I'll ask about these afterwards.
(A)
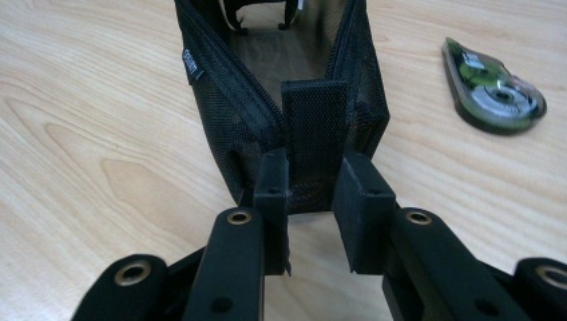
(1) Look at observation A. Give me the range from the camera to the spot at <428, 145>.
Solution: It's 0.180 meters away.
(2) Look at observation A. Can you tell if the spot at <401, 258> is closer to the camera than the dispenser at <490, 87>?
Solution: Yes.
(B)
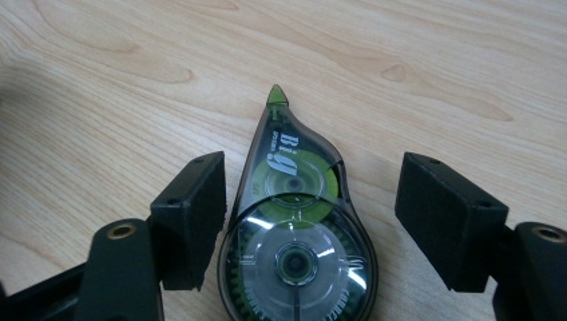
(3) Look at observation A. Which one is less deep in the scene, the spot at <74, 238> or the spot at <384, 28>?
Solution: The spot at <74, 238> is nearer.
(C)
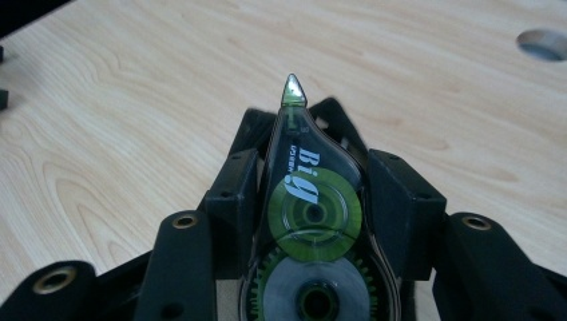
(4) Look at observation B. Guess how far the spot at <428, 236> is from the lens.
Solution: 0.080 meters or so.
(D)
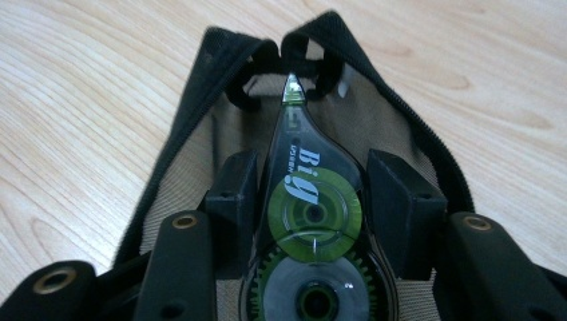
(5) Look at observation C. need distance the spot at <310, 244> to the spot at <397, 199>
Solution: roughly 0.025 meters
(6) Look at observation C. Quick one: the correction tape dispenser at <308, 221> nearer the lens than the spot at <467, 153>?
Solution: Yes.
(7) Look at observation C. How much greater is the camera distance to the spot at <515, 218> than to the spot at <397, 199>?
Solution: Close to 0.123 meters.
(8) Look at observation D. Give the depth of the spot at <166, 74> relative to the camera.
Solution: Somewhere near 0.195 meters.
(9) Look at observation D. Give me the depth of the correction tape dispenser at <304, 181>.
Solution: It's 0.082 meters away.
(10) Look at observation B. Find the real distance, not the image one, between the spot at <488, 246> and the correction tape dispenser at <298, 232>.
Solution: It's about 0.050 meters.
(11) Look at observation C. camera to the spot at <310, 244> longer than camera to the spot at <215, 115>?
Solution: No.
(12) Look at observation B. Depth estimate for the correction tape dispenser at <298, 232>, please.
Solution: Close to 0.093 meters.
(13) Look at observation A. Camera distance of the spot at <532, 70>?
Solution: Approximately 0.229 meters.
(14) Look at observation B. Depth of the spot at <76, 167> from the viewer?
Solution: The spot at <76, 167> sits about 0.122 meters away.
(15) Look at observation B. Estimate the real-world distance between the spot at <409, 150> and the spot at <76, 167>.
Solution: That's roughly 0.143 meters.
